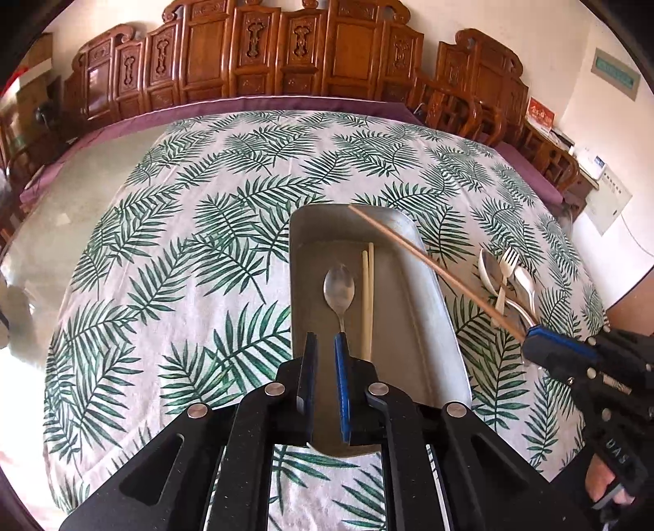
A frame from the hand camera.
depth offset point 481,243 relative to point 195,306 - 102 mm.
estimated depth of point 475,396 - 193 mm.
camera depth of point 323,488 - 142 mm.
farther target (point 167,286, point 527,222) - Point 527,222.
point 255,293 camera distance - 231 mm.
Euclidean distance point 481,243 to point 475,396 - 224 mm.
